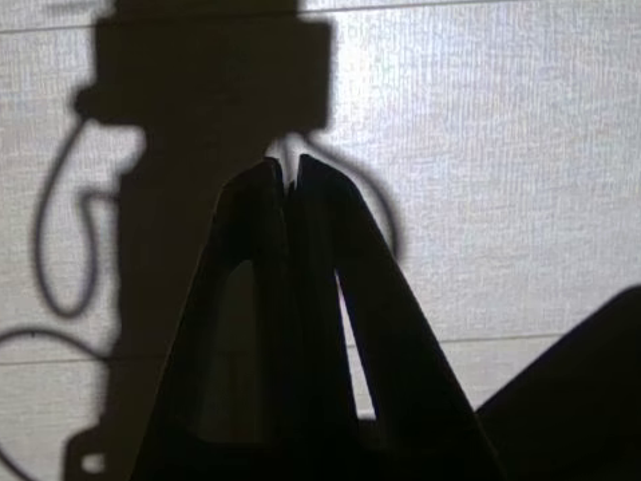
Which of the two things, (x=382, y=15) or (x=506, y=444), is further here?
(x=506, y=444)

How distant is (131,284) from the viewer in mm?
510

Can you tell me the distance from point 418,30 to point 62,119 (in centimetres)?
20.5

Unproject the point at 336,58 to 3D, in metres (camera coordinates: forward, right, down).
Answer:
(0.489, 0.008, -0.102)

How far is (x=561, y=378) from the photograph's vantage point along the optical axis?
0.551m

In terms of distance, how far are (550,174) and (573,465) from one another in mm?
186

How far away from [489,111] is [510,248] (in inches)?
3.22

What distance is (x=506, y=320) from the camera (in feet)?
1.769

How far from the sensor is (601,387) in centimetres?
55.5

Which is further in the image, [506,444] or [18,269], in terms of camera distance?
[506,444]

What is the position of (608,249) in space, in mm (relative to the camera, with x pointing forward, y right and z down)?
(533, 165, 5)

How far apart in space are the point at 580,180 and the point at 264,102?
187mm

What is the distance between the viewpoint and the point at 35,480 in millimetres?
538

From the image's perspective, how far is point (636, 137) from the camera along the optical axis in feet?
1.698

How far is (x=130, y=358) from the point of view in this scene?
52.2cm

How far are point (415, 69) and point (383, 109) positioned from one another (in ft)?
0.092

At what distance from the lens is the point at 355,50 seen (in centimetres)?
48.9

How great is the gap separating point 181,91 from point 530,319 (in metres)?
0.247

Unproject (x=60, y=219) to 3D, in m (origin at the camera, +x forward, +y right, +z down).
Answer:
(0.495, -0.152, -0.013)

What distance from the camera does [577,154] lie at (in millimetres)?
517
